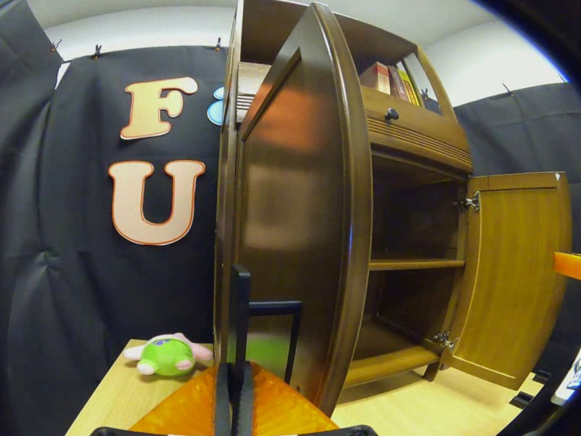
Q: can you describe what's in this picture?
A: a gripper is in front of a brown wooden cabinet with open doors and some books up top, next to a black curtain with the letters f and u on it and a green and pink plush toy on a light wood surface.
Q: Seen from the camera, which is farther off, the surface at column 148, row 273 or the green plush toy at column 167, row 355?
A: The surface at column 148, row 273 is farther.
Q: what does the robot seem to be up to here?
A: opening or closing a cabinet door
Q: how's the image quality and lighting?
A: it's brightly lit and mostly clear, with wide-angle distortion and dark corners.
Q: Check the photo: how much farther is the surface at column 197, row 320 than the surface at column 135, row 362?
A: Roughly 30.2 cm.
